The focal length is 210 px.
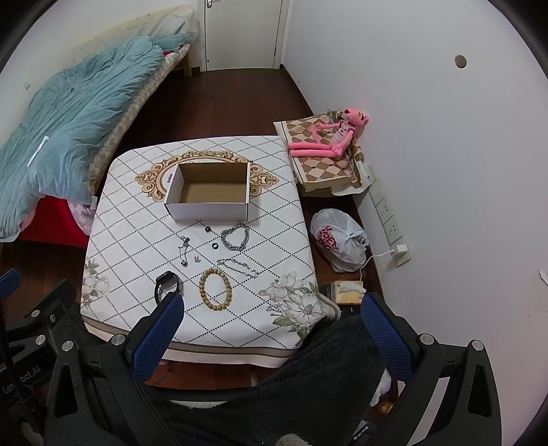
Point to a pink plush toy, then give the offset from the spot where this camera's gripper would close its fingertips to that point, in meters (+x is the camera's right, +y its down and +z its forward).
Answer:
(331, 139), offset (0.279, -0.484, 0.784)

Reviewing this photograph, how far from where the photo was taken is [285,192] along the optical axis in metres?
0.530

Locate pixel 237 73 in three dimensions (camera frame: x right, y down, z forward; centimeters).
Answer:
(-38.3, -175.1, 182.2)

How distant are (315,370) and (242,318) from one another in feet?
0.560

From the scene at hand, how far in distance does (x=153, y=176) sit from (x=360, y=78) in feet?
3.120

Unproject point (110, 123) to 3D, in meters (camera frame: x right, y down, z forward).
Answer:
(-0.647, -0.437, 0.570)

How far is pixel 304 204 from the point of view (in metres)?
1.057

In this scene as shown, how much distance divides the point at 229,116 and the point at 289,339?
4.960 ft

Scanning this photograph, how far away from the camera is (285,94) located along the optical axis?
1.639 m

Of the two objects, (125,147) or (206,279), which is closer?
(206,279)

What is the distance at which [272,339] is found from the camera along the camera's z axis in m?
0.380

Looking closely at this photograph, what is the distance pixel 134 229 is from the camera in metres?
0.441

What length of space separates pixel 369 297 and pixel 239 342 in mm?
342

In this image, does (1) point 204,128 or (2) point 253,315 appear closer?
(2) point 253,315

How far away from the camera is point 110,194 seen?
0.480m

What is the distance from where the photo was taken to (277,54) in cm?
177.7

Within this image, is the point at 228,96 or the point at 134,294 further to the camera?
the point at 228,96

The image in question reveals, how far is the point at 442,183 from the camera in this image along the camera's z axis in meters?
0.458
